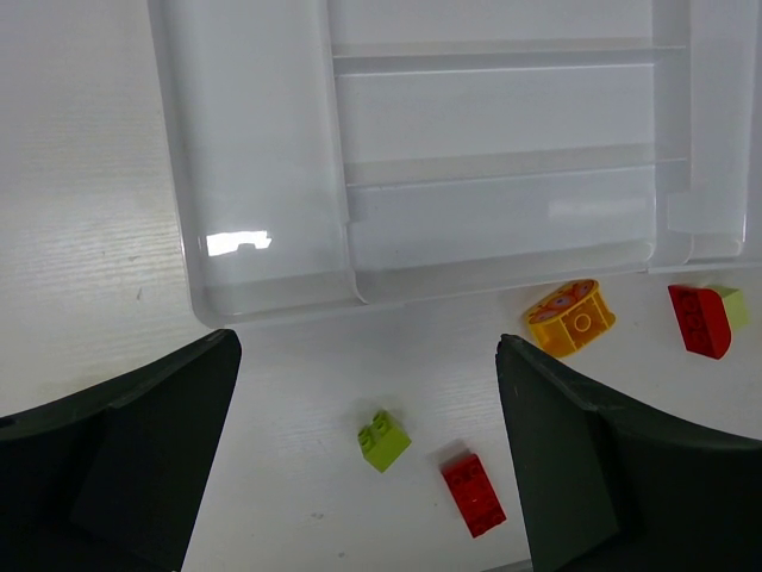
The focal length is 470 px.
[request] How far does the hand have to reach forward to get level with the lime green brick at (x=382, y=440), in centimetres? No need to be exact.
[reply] Around 5cm
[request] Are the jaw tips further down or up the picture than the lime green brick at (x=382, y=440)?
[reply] Up
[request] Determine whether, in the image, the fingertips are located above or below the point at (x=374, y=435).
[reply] Above
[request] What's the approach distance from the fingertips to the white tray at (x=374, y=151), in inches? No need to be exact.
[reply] Around 8in
